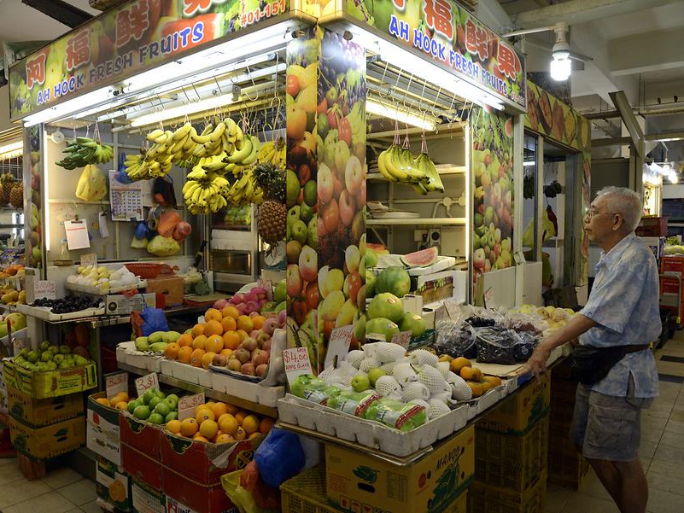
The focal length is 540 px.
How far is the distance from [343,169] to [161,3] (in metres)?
1.56

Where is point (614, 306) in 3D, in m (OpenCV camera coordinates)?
(1.42, 0.26, 2.82)

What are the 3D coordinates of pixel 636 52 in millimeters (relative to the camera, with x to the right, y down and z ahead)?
(4352, -3016, 7985)

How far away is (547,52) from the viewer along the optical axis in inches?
283

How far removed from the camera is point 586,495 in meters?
3.77

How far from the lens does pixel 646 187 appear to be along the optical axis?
13.0 m

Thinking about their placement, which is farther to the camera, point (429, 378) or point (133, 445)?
point (133, 445)

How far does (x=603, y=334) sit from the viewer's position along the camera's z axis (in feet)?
9.71

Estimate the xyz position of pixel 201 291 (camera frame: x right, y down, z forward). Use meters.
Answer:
(-1.57, 0.39, 5.95)

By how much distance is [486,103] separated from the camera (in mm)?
4337

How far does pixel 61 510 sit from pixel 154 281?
6.76 feet

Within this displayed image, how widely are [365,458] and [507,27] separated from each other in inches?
169

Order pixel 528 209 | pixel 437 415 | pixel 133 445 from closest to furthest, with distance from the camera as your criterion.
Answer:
pixel 437 415 < pixel 133 445 < pixel 528 209

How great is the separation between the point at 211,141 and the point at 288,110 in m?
1.04

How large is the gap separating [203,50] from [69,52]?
172cm

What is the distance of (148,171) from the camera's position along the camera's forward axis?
4.05 meters

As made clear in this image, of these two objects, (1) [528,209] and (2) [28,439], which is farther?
(1) [528,209]

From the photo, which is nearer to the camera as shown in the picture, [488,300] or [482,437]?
[482,437]

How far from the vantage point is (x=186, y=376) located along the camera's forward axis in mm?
3178

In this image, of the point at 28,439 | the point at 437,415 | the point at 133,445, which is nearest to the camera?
the point at 437,415

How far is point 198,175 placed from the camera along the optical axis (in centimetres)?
361

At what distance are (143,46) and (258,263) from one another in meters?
3.16

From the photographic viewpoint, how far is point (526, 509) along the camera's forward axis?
305cm
